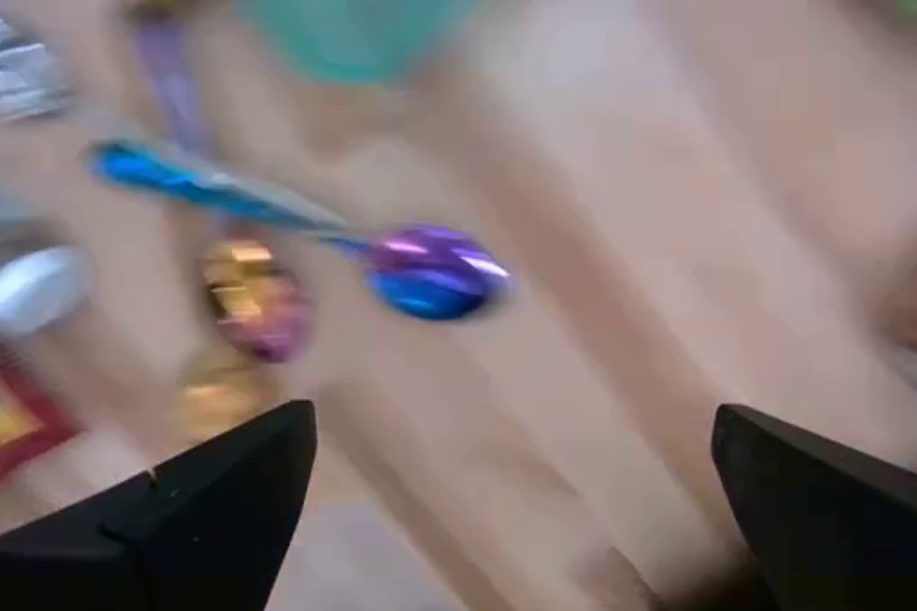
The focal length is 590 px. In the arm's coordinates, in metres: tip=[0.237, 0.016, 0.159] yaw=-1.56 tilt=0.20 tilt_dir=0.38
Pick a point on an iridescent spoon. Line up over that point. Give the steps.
Iridescent spoon: at (436, 275)
Where the gripper would land: (512, 301)
Error right in the image ≈ -0.036 m
Error up in the image ≈ 0.013 m
Image right, in the arm's axes = (cos(yaw), sin(yaw)) = (cos(-1.56), sin(-1.56)) = (0.011, -1.000)
Image up, in the arm's axes = (-sin(yaw), cos(yaw)) = (1.000, 0.011)
Move = error right · image right + error up · image up = -0.036 · (0.011, -1.000) + 0.013 · (1.000, 0.011) = (0.013, 0.036) m
Target = tip + move = (0.237, 0.016) + (0.013, 0.036) = (0.250, 0.052) m
Length of the move = √(0.013² + 0.036²) = 0.038 m
Already lined up (within 0.02 m)? 0.038 ≥ 0.02, so no
